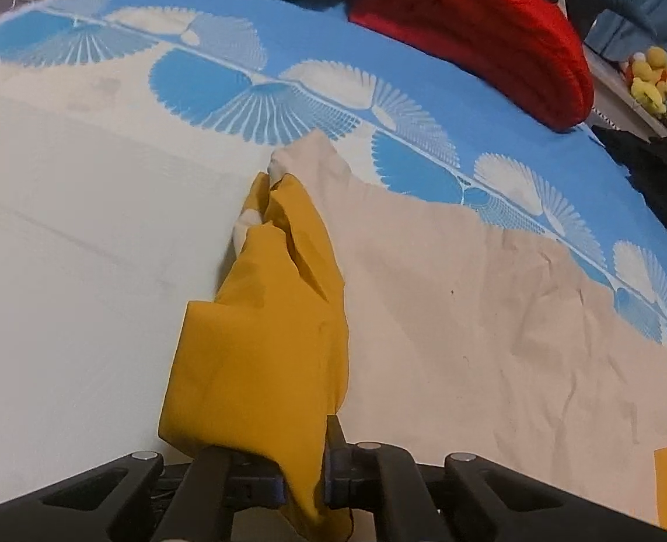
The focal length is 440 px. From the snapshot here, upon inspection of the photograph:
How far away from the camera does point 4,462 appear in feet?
0.63

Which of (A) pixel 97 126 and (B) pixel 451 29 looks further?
(B) pixel 451 29

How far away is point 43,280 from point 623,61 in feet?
7.83

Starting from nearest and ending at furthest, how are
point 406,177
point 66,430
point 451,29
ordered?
point 66,430, point 406,177, point 451,29

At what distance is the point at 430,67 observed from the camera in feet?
2.64

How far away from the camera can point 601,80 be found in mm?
1198

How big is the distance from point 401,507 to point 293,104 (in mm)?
533

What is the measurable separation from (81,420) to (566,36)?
105.8cm

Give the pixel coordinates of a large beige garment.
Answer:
(521, 328)

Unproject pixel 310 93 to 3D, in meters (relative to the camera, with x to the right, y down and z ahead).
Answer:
(-0.029, -0.248, 0.566)

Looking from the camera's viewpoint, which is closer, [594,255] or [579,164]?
[594,255]

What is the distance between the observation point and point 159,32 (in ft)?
1.80

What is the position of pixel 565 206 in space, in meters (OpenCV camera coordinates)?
(0.410, -0.123, 0.683)

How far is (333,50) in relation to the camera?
0.69 metres

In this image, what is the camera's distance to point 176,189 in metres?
0.38

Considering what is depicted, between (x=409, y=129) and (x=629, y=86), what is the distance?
4.493 feet

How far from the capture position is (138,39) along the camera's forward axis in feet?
1.70

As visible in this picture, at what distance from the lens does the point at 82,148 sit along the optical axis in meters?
0.37
